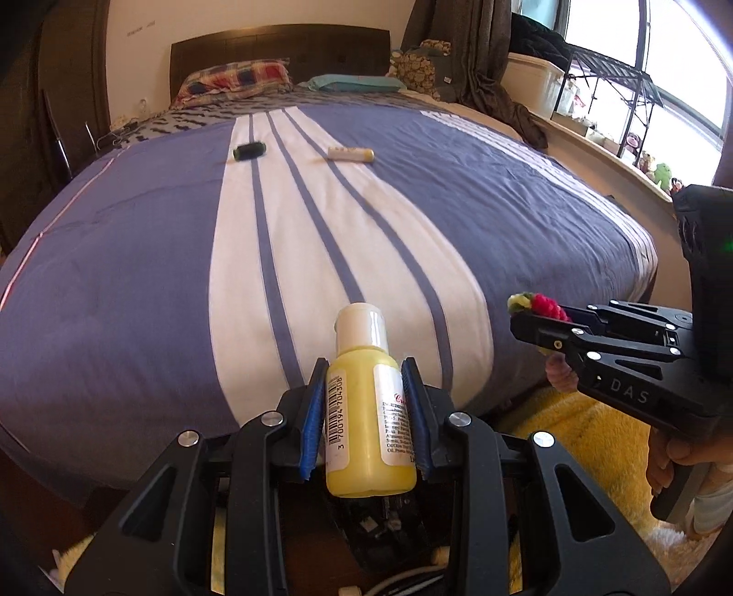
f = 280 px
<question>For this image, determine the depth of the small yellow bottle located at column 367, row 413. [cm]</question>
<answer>8.5 centimeters from the camera.</answer>
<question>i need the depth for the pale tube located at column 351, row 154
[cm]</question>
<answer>36.9 centimeters.</answer>
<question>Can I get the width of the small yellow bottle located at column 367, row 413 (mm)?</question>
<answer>It's about 28 millimeters across.</answer>
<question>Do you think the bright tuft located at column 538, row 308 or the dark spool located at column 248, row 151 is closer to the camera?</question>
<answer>Pretty sure it's the bright tuft.</answer>
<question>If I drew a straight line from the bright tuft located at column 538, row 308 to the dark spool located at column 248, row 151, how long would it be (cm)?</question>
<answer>Approximately 44.5 centimeters.</answer>
